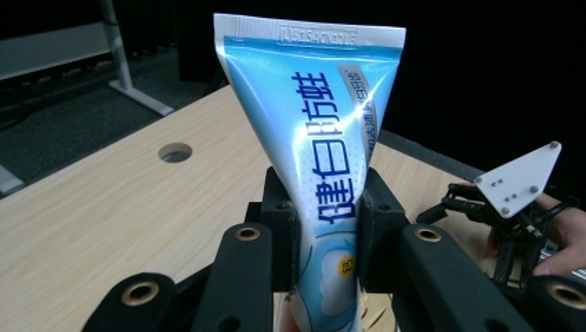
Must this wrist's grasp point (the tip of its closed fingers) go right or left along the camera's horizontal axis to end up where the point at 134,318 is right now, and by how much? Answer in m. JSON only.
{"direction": "left", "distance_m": 0.037}

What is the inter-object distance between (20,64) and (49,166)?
53.1cm

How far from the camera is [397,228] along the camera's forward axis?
7.7 cm

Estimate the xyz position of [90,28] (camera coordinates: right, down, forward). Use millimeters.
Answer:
(-1054, -717, 1546)

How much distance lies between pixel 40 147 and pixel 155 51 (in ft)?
3.895

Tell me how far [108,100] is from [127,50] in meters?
0.600

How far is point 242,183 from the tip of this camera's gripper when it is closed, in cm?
32.9

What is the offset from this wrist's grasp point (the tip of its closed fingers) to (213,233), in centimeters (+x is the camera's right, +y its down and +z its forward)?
(-10.6, 7.3, 25.0)

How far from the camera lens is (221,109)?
0.567m

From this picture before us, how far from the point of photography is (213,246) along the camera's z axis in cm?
34.9

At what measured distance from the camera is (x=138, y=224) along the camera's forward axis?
357 millimetres

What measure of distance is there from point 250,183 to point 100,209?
0.190 metres

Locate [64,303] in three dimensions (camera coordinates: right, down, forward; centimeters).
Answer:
(-21.7, 13.0, 28.2)

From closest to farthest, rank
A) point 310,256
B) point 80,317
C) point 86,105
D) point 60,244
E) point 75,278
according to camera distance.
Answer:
point 310,256
point 80,317
point 75,278
point 60,244
point 86,105

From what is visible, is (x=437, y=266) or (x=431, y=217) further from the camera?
(x=431, y=217)

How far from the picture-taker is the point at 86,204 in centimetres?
36.8

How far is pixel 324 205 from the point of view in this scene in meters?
0.085

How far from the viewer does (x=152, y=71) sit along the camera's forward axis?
2020 mm

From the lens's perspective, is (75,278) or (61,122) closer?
(75,278)

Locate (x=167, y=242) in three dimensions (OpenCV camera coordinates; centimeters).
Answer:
(-14.5, 8.8, 34.5)

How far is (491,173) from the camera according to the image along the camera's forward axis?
31.6cm

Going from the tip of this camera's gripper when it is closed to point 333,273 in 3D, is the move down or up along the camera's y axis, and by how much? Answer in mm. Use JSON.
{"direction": "down", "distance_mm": 23}

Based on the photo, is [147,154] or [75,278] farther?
[147,154]

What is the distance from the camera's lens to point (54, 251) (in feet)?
1.043

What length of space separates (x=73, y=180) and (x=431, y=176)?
1.761 ft

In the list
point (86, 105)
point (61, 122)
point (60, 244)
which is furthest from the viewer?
point (86, 105)

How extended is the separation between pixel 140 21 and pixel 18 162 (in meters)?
1.275
